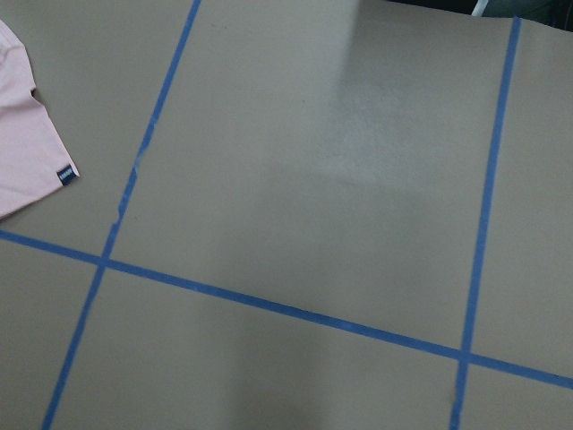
From the camera's point of view, how much farther is the spot at [438, 22] than the spot at [409, 341] in meters?
It's 0.091 m deeper.
For the log: distance between the spot at [382, 270] and the spot at [72, 172] in meters?
approx 0.382 m
How far apart are the spot at [541, 200] and the spot at [409, 341] in real space, point to point in meters?
I get 0.213 m.
distance from camera to the spot at [382, 270] in meters?
The camera is 0.445 m from the spot at [382, 270].
Of the spot at [166, 116] and the spot at [358, 316], which one is farther from the camera?
The spot at [166, 116], it's more distant.
From where this photo was taken, how far away is the spot at [541, 200] in meters?
It's 0.452 m away.
Let me check the distance from the spot at [438, 22] to the spot at [358, 316]. I need it in meters.
I get 0.373 m.
